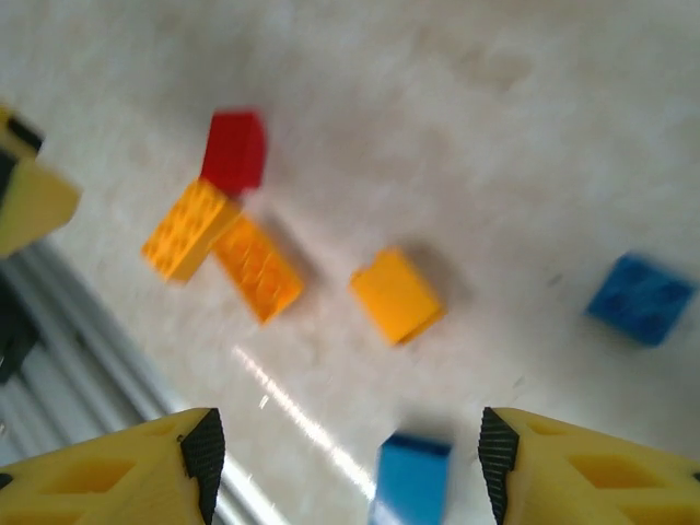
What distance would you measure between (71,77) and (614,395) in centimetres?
45.4

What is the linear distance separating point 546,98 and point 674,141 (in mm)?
66

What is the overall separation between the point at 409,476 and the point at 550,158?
0.18 m

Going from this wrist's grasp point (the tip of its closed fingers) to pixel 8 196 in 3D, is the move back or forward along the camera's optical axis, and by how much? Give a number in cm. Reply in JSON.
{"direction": "forward", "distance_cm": 3.5}

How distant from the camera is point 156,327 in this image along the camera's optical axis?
0.29 metres

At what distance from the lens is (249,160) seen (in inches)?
10.51

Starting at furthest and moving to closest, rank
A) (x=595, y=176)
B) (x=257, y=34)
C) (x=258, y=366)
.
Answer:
(x=257, y=34) > (x=258, y=366) > (x=595, y=176)

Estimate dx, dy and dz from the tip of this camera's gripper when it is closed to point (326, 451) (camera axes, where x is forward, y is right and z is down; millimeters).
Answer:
(146, -14, 67)

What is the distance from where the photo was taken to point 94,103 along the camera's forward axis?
1.138 ft

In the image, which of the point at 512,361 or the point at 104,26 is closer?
the point at 512,361

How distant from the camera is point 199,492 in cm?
8.0

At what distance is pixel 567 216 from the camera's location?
0.22 m

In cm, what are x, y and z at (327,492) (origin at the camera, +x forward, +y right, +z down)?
(23.5, -1.2, 12.4)

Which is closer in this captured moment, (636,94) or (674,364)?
(674,364)

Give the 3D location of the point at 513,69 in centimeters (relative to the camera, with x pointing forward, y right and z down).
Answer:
(24.5, 9.4, -11.3)

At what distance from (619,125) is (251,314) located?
23.2 centimetres

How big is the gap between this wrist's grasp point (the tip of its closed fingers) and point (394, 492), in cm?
12.3

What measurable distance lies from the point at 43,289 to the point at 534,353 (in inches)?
14.06

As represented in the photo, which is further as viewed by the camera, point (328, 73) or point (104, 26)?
point (104, 26)

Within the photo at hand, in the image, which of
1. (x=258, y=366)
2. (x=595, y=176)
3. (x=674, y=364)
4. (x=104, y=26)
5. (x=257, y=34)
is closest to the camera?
(x=674, y=364)

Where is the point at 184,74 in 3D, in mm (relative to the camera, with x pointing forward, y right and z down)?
(322, -125, -145)

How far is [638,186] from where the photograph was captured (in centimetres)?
21.4

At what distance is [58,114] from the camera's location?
0.36m

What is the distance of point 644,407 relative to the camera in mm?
197

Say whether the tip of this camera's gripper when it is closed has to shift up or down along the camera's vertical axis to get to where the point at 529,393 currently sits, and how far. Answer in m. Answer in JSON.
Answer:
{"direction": "down", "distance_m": 0.027}

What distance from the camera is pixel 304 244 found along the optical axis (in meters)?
0.27

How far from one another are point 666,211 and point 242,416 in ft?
0.83
